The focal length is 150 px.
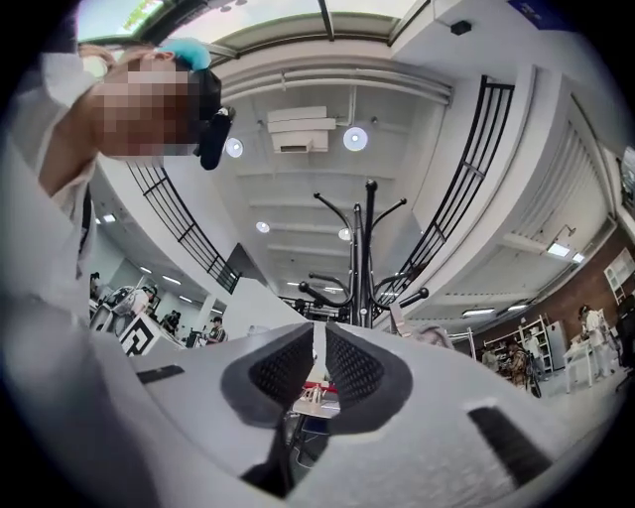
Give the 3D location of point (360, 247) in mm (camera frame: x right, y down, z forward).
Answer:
(119, -3, 412)

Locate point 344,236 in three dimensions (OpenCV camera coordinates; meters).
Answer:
(0.908, -0.410, 5.090)

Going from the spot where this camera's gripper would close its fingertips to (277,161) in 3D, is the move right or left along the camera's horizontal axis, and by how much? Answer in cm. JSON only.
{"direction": "left", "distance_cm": 136.5}

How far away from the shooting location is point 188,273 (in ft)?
11.845

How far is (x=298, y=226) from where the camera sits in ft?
22.101

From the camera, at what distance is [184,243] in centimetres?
350.6

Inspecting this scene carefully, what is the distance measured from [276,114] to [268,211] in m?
4.083

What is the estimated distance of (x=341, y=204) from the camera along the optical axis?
561.2cm

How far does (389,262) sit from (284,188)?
5130 mm

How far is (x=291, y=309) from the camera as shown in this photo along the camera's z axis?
5382 millimetres

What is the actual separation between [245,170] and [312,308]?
6.716 m

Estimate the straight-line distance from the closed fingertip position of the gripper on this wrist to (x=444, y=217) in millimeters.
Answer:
3362

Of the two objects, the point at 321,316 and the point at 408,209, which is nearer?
the point at 408,209

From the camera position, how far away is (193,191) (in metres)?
3.636

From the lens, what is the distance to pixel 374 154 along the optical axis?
3.885m

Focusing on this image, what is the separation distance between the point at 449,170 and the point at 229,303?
7947 millimetres

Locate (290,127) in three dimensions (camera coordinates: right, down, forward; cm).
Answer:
(-66.9, -288.4, 297.7)

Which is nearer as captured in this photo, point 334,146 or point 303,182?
point 334,146

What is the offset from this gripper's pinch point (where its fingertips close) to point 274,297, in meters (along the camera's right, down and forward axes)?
(-1.737, 1.878, 5.565)

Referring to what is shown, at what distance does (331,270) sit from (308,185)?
5.071m

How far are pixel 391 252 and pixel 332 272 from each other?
13.134 feet

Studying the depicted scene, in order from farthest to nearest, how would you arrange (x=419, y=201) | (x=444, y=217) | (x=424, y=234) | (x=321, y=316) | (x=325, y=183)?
(x=321, y=316), (x=325, y=183), (x=419, y=201), (x=424, y=234), (x=444, y=217)

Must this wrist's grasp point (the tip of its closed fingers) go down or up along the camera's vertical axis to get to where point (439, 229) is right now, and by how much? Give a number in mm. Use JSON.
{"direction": "up", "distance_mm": 428}

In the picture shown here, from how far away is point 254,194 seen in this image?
5.743 meters

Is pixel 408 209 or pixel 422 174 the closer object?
pixel 422 174

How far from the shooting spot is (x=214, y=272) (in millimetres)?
4894

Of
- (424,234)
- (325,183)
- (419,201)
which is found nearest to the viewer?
(424,234)
